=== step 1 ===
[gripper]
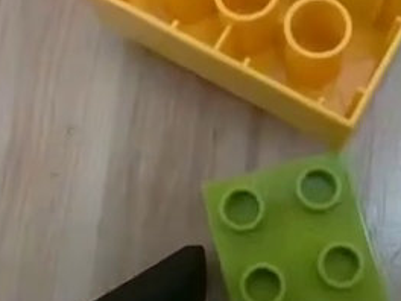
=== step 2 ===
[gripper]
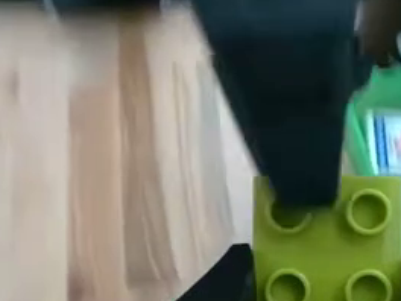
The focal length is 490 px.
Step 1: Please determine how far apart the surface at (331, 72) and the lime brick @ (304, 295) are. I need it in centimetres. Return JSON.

{"answer_cm": 4.0}

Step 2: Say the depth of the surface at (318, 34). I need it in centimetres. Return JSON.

{"answer_cm": 8.9}

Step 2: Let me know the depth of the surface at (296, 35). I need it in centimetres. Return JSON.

{"answer_cm": 9.0}

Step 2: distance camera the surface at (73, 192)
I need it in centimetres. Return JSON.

{"answer_cm": 42.4}

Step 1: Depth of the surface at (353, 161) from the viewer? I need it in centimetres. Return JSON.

{"answer_cm": 9.6}

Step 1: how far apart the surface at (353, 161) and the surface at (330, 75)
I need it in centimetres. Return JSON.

{"answer_cm": 1.9}

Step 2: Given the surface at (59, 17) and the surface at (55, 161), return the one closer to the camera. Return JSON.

{"answer": "surface at (55, 161)"}

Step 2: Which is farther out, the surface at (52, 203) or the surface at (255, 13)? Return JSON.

{"answer": "surface at (52, 203)"}

